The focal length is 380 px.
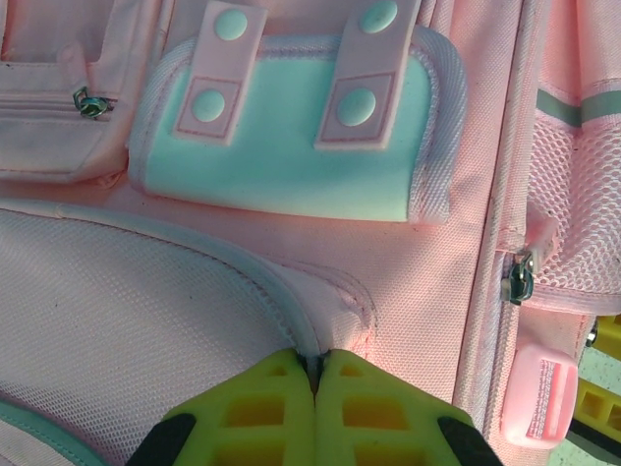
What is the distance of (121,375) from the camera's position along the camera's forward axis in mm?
106

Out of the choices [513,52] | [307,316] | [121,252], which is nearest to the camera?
[307,316]

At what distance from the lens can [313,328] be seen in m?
0.09

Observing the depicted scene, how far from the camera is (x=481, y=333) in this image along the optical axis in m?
0.12

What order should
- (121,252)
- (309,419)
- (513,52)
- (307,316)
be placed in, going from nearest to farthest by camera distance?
(309,419), (307,316), (121,252), (513,52)

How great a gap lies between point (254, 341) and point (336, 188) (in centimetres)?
5.4

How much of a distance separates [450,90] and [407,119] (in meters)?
0.02

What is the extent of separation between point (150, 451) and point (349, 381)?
36mm

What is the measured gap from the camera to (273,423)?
0.07 m

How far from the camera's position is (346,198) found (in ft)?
0.39

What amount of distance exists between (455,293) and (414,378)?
29 millimetres

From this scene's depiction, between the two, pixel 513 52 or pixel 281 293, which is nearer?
pixel 281 293

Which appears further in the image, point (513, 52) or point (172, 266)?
point (513, 52)

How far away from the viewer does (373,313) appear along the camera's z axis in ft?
0.38

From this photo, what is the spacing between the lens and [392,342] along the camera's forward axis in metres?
0.12

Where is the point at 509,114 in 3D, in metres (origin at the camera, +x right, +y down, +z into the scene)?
(0.067, -0.040, 0.129)

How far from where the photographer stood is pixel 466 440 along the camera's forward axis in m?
0.06

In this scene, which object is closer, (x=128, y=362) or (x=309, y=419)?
(x=309, y=419)

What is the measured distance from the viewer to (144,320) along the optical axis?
0.341 feet

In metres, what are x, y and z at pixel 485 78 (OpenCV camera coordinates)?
(0.060, -0.053, 0.129)

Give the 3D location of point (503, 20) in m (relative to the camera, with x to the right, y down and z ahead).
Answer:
(0.066, -0.073, 0.130)

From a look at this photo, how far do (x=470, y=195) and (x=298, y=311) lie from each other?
2.79 inches

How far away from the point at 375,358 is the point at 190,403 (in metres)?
0.07
